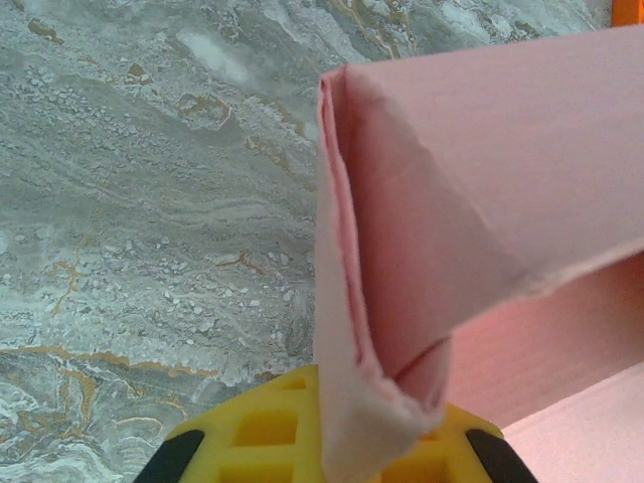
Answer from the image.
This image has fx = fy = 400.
depth of the spot at <76, 76> = 15.4 cm
camera depth of the spot at <76, 201> = 15.2 cm
depth offset the spot at <85, 79> relative to the spot at <376, 321> = 9.1 cm
distance from the spot at <376, 321> to the spot at <85, 79> = 15.8 cm
the spot at <536, 275> z-depth = 5.3 cm
the spot at <341, 25> distance from lens = 20.4 cm
the spot at <396, 289> z-depth = 6.4 cm
